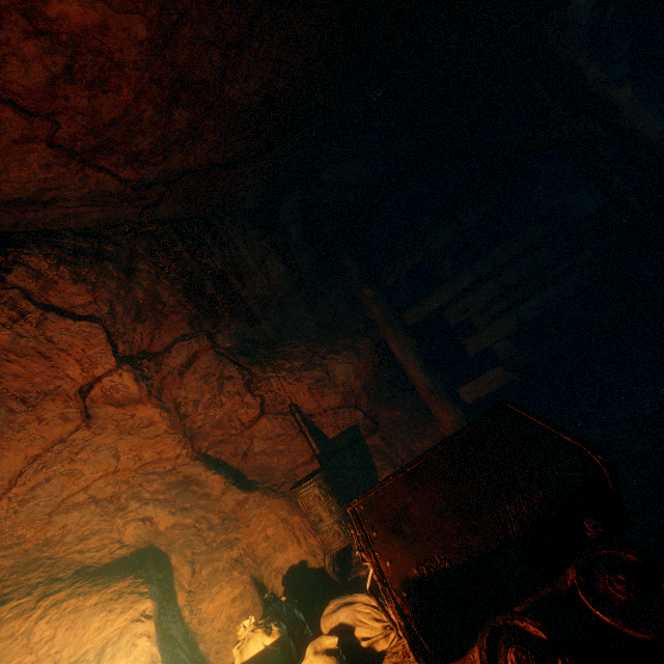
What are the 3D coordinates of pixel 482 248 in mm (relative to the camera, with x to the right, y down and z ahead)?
(2764, -1529, 6078)

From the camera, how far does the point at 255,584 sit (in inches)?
161

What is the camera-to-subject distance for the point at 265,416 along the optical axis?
5.32m

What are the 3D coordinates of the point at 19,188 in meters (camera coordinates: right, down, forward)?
(-3.02, -1.39, 3.20)

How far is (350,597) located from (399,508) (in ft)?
5.35

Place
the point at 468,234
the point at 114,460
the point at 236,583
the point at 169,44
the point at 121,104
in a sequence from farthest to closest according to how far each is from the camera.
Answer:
the point at 468,234
the point at 114,460
the point at 236,583
the point at 121,104
the point at 169,44

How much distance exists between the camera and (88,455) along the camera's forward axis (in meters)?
4.23

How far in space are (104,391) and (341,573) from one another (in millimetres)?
3768

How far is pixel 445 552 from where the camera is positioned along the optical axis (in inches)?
72.4

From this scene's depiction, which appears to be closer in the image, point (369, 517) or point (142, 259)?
point (369, 517)

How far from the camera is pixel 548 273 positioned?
4.15m

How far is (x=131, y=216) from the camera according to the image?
13.8ft

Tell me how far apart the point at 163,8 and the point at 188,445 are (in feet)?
16.1

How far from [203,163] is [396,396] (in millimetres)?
4491

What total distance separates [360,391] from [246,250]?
2.95m

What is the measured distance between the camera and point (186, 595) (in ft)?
12.7

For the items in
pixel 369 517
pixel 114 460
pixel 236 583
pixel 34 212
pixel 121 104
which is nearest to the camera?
pixel 369 517

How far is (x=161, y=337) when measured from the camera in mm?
4906

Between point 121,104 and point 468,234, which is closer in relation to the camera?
point 121,104

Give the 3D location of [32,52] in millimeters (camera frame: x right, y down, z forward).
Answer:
(-2088, -1951, 2316)

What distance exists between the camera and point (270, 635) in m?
2.76

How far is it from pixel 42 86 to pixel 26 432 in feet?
11.9

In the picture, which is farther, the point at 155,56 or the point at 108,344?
the point at 108,344
